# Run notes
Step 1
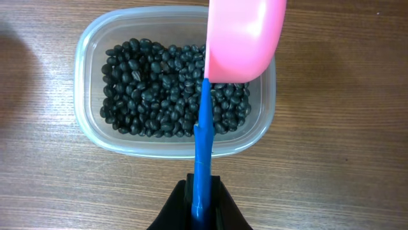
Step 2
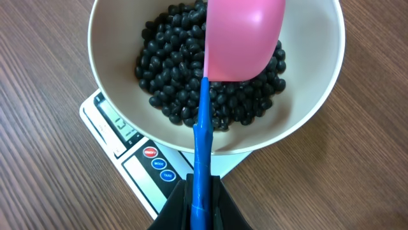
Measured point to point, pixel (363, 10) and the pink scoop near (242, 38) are twenty-five centimetres apart.
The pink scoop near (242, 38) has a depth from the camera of nine centimetres.
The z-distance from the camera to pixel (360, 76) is twenty-three centimetres.
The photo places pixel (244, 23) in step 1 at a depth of eleven centimetres.
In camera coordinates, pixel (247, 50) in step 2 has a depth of ten centimetres.
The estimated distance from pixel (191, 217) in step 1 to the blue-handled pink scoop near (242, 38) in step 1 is nine centimetres.
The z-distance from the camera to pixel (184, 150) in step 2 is twelve centimetres.
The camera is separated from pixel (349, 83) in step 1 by twenty-three centimetres.
